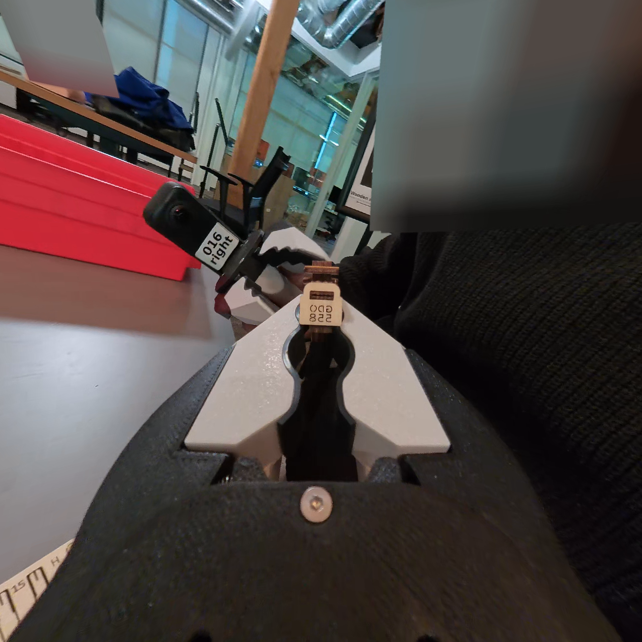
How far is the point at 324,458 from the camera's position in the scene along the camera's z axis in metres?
0.232

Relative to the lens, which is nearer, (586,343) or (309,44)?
(586,343)

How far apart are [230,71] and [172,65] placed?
3.639 feet

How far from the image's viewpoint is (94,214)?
301 mm

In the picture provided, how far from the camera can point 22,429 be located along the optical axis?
156 millimetres

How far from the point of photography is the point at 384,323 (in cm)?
36.1

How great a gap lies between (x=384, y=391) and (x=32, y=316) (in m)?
0.302

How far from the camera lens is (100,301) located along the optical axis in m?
0.279

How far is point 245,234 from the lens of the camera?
191.1 centimetres

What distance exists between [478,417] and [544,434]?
13.7 cm

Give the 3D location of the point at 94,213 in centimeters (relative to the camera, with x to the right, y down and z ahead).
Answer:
(-25.2, -12.0, 30.1)

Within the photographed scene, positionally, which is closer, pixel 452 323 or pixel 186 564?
pixel 186 564

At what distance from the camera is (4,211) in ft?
0.900

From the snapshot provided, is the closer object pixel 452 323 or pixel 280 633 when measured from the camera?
pixel 280 633

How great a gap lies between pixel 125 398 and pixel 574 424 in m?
0.289

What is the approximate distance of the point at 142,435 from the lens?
66 millimetres

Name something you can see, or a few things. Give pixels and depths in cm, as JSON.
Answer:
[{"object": "wooden model", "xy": [321, 305], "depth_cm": 11.0}, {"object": "red bin", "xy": [69, 208], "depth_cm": 29.0}, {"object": "dark sleeve", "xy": [521, 347], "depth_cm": 17.9}, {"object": "wooden parts sheet", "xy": [27, 590], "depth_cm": 10.9}]

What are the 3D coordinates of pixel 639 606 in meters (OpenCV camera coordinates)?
(0.146, 0.131, 0.123)
